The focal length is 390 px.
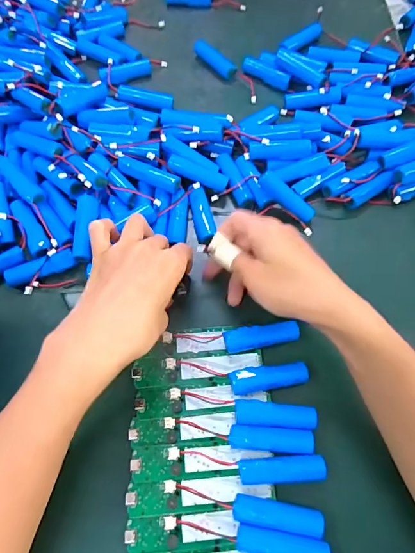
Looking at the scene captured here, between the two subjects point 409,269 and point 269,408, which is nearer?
point 269,408

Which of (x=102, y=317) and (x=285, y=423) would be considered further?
(x=285, y=423)

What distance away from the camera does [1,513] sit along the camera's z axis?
0.762 feet

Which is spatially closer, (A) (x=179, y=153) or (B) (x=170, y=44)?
(A) (x=179, y=153)

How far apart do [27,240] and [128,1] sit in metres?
0.408

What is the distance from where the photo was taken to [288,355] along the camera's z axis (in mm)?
353

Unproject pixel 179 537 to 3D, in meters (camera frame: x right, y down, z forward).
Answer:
(-0.021, 0.198, 0.294)

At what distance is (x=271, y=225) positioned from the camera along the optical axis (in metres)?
0.311

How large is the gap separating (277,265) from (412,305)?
163 millimetres

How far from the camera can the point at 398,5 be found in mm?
575

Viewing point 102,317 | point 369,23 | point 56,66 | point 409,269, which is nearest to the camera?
point 102,317

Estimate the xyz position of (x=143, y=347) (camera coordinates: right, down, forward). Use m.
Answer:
(-0.046, 0.051, 0.278)

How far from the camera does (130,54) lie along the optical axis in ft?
1.654

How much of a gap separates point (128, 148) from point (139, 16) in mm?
277

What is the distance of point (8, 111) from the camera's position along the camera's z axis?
0.435 meters

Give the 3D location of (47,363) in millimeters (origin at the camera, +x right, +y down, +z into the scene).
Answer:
(-107, 58, 259)

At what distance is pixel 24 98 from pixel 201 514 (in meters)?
0.471

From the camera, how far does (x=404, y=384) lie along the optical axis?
0.860 ft

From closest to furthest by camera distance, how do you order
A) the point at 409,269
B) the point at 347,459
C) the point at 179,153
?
the point at 347,459, the point at 409,269, the point at 179,153

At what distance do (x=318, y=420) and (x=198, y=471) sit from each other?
11.0 centimetres

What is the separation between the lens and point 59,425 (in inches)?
9.67

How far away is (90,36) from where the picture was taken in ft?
1.696

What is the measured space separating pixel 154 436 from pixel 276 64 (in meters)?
0.455
